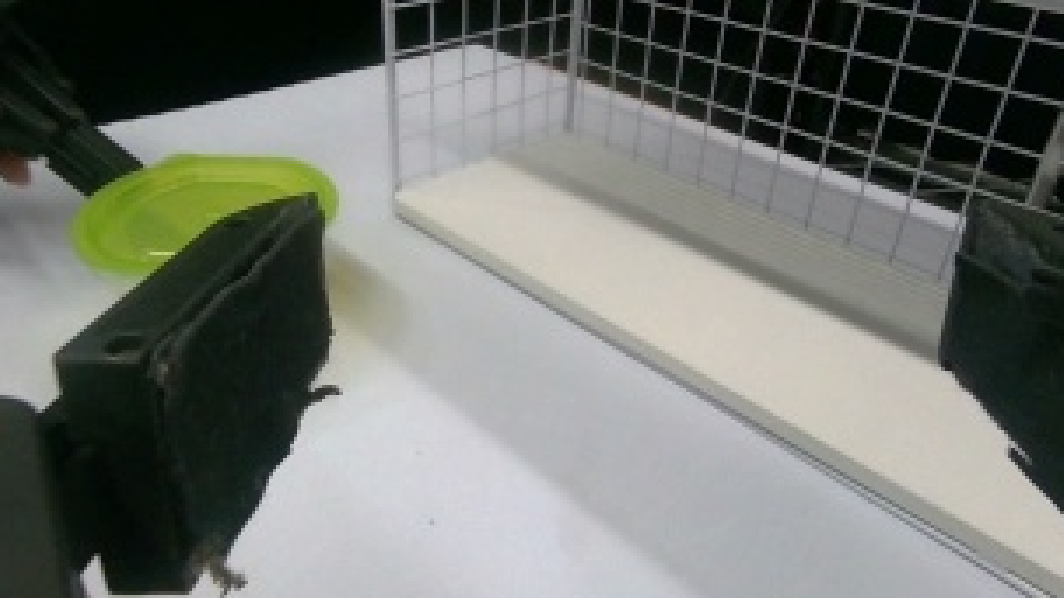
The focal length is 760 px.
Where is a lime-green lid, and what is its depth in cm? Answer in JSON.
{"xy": [194, 204], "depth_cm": 33.5}
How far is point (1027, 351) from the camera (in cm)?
7.8
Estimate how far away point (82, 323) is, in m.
0.344
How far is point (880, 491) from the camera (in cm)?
28.2
